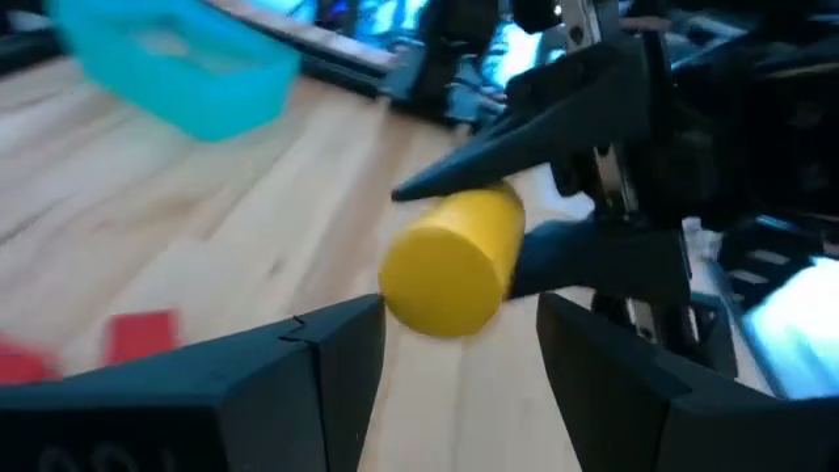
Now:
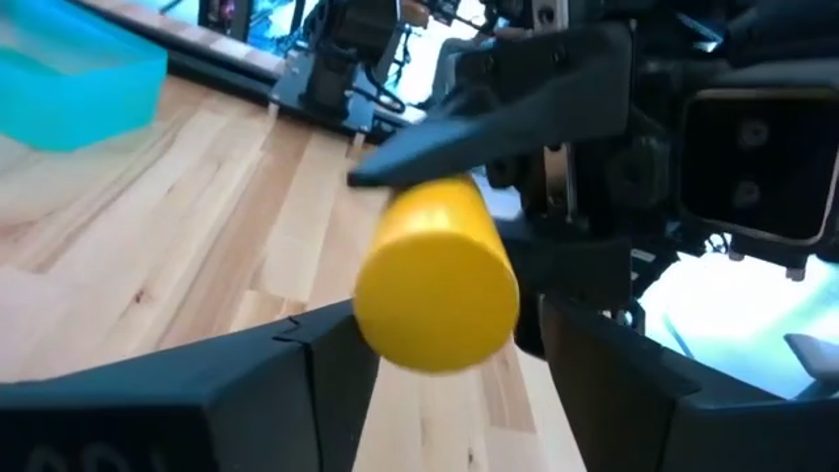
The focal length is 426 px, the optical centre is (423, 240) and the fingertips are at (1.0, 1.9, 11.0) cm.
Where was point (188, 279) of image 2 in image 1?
[314, 254]
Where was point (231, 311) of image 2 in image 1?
[351, 283]
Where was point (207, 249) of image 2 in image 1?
[330, 228]
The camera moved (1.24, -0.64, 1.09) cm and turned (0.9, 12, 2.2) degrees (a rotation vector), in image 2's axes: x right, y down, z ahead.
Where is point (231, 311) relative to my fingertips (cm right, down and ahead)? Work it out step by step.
Same point in image 1: (351, 283)
Lens distortion: small
Corrected for the turn = (351, 283) rotated by (-0.9, -12, -2.2) degrees = (256, 297)
Parallax in x = 256 - 231 = 25 px
Pixels from centre = 256 - 423 = -167 px
Depth = (focal length * move right - pixels from centre * move ahead) / parallax = (426 * 1.24 - (-167) * 1.09) / 25 = (528.24 - (-182.03)) / 25 = 710.27 / 25 = 28.4 cm
Right of the camera = (x - centre x) * depth / focal length = (231 - 423) * 28.4 / 426 = -12.8 cm
Down from the camera = (y - centre y) * depth / focal length = (311 - 240) * 28.4 / 426 = 4.7 cm
From the fingertips = (right, down, depth) - fingertips = (-12.8, 4.7, 28.4) - (1.0, 1.9, 11.0) = (-13.8, 2.8, 17.4) cm
Between the fingers? no
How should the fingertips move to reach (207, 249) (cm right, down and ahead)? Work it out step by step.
Same point in image 1: (330, 228)
Lens distortion: small
Corrected for the turn = (330, 228) rotated by (-0.9, -12, -2.2) degrees = (230, 240)
Parallax in x = 230 - 207 = 23 px
Pixels from centre = 230 - 423 = -193 px
Depth = (focal length * move right - pixels from centre * move ahead) / parallax = (426 * 1.24 - (-193) * 1.09) / 23 = (528.24 - (-210.37)) / 23 = 738.61 / 23 = 32.1 cm
Right of the camera = (x - centre x) * depth / focal length = (207 - 423) * 32.1 / 426 = -16.3 cm
Down from the camera = (y - centre y) * depth / focal length = (249 - 240) * 32.1 / 426 = 0.7 cm
From the fingertips = (right, down, depth) - fingertips = (-16.3, 0.7, 32.1) - (1.0, 1.9, 11.0) = (-17.3, -1.2, 21.1) cm
Between the fingers? no
